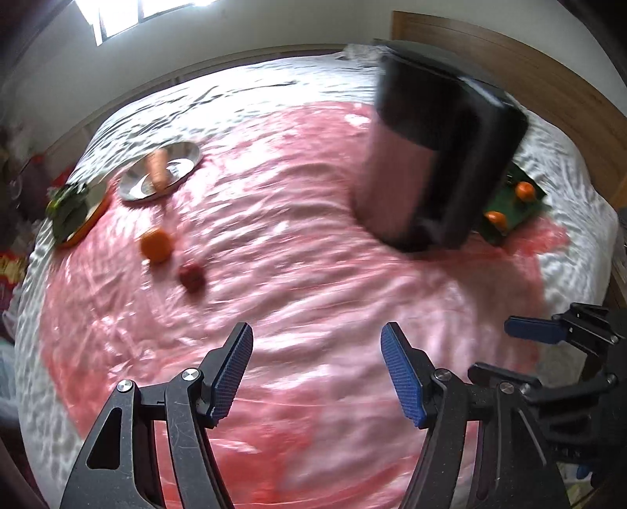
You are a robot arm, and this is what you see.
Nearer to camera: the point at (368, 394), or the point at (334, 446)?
point at (334, 446)

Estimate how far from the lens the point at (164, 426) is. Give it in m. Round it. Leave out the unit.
0.15

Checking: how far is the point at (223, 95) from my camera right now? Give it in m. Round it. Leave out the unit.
0.64

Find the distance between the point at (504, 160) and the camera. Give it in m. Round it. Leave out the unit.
0.11

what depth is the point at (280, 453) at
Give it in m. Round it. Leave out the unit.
0.14

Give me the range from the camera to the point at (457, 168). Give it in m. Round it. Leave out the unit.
0.18

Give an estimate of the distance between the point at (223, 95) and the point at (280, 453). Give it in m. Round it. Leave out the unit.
0.93

